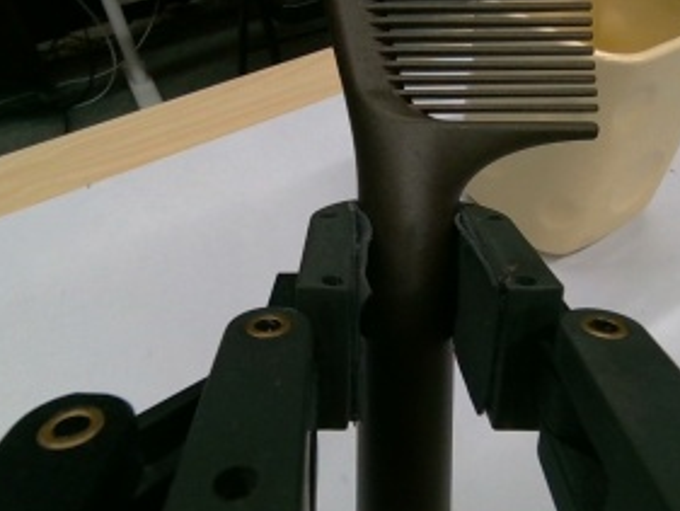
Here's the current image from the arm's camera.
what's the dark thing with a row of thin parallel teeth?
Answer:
a comb
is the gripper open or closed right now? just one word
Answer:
closed
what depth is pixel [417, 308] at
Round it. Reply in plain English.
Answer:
I'd estimate 10 centimeters.
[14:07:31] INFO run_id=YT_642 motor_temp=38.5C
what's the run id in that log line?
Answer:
it's YT_642
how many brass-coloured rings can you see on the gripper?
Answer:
there are three brass-coloured rings.
